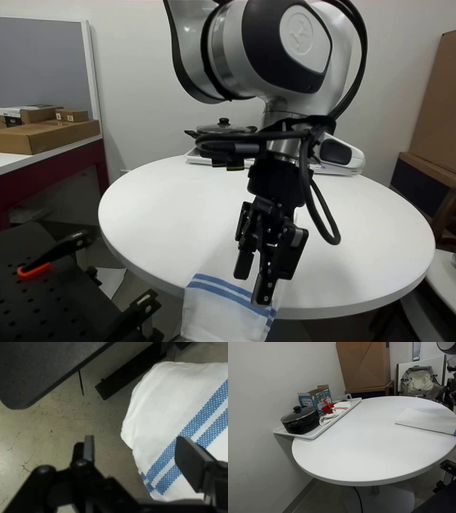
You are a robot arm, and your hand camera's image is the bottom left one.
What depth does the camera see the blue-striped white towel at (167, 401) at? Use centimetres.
22.9
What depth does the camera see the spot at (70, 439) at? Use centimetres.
106.5
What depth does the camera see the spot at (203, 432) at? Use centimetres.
21.7
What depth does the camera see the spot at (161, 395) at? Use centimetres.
23.3
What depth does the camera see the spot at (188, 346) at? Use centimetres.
96.0
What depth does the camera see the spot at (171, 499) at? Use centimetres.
22.5
